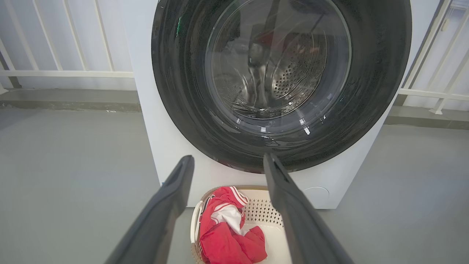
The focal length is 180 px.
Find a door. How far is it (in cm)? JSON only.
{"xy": [183, 91], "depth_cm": 36.2}
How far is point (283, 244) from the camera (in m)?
0.506
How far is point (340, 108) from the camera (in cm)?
38.4
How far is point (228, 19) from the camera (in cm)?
32.3
